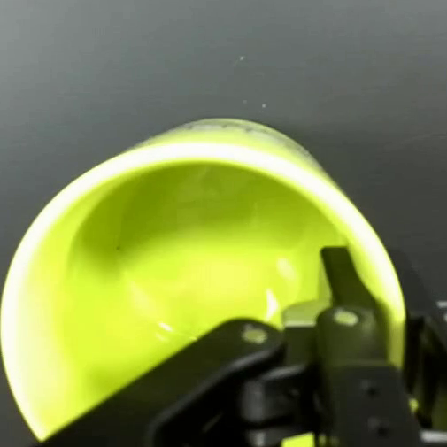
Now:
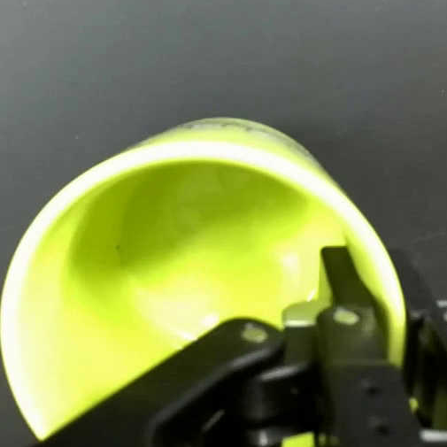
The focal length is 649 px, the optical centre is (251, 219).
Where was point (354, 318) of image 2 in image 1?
on the gripper
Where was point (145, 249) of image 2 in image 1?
moved
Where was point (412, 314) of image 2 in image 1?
on the gripper
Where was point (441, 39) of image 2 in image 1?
hidden
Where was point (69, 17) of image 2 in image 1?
out of view
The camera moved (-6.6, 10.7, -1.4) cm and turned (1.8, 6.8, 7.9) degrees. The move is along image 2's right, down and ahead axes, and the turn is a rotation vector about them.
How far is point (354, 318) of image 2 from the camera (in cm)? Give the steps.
Same point in image 1: it moves with the camera, so can't triangulate
Depth by eye ≈ 12.8 cm
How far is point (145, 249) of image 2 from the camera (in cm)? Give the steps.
Same point in image 1: it moved, so can't triangulate
Depth by eye ≈ 21.6 cm
